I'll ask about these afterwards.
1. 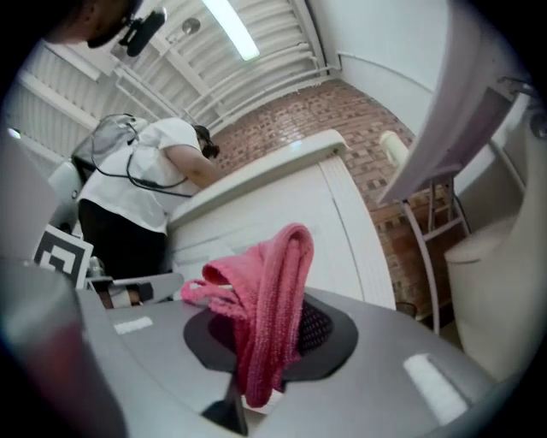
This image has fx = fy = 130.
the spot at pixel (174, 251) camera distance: 395 millimeters.
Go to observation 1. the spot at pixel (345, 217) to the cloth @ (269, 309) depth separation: 148 millimeters.
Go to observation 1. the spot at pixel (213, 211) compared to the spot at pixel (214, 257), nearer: The spot at pixel (214, 257).
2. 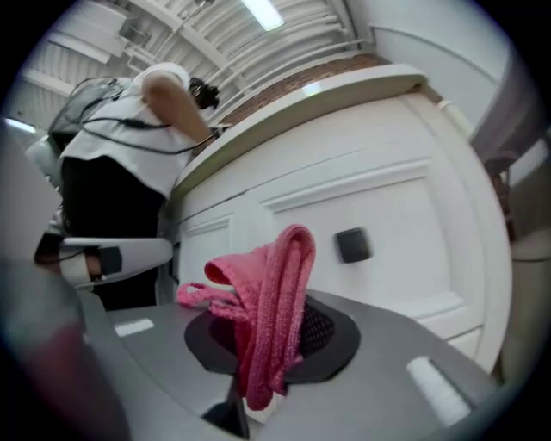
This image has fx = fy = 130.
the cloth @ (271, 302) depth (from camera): 69 millimeters.
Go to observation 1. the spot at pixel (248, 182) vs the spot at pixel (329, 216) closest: The spot at pixel (329, 216).
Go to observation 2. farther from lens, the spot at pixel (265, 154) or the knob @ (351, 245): The spot at pixel (265, 154).
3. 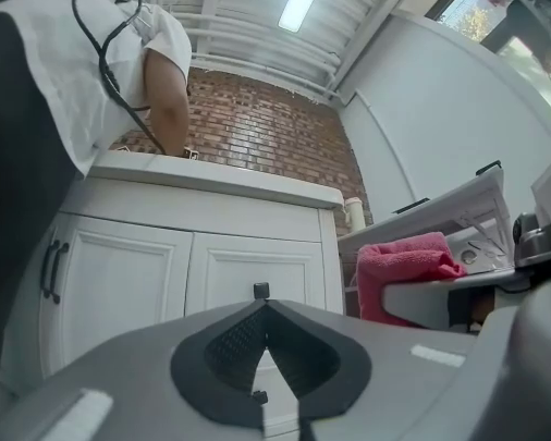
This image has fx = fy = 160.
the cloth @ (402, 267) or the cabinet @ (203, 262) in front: The cloth.
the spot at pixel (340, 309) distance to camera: 357 millimeters.
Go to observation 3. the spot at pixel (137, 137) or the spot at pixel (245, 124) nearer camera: The spot at pixel (137, 137).
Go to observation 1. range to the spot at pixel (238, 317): 62 millimeters.
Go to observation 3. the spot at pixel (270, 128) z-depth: 1264 millimeters.
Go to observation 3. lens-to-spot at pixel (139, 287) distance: 235 millimeters.
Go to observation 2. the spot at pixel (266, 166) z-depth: 207 millimeters.
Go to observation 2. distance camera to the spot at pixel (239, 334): 67 millimeters.
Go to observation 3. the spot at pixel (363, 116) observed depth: 1466 millimeters.
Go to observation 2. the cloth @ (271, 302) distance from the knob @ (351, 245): 87 millimeters.
